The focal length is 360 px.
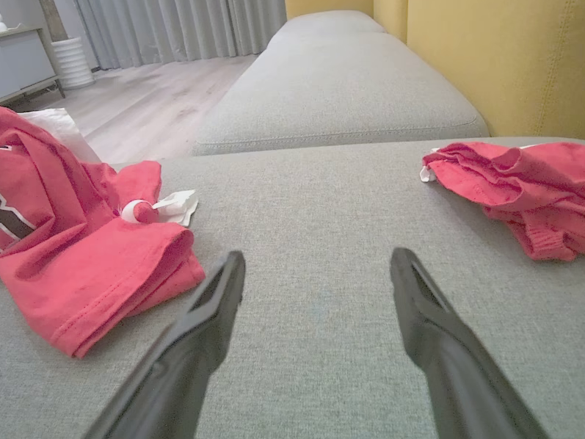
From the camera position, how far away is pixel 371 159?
40.3 cm

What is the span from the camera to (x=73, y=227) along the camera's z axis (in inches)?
10.93

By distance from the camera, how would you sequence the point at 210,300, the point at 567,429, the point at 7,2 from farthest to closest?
the point at 7,2 > the point at 567,429 > the point at 210,300

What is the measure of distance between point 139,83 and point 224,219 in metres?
3.105

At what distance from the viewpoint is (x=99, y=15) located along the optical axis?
3547 mm

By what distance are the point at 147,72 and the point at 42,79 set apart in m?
0.924

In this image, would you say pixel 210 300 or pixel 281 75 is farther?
pixel 281 75

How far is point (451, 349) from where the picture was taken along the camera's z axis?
0.072 metres

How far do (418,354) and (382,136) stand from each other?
56.1 cm

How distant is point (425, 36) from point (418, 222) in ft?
3.525

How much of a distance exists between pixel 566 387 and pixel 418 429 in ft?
0.265

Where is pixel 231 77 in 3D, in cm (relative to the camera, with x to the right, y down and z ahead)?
(-44.9, -105.5, 274.4)

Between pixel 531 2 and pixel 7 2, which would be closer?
pixel 531 2

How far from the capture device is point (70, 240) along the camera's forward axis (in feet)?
0.905

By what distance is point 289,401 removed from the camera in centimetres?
18.5

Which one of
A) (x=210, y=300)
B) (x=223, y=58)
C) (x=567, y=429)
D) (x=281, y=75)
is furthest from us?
(x=223, y=58)

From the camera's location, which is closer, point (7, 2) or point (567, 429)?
point (567, 429)

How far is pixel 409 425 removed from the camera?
16.8 centimetres

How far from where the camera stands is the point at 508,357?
0.187 m

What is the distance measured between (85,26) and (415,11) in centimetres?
356.9

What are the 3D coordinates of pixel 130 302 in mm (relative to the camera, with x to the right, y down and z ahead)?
(-101, 52, 229)

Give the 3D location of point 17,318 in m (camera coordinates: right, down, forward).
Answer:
(-0.191, 0.069, 0.255)

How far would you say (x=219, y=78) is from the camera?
2798 millimetres
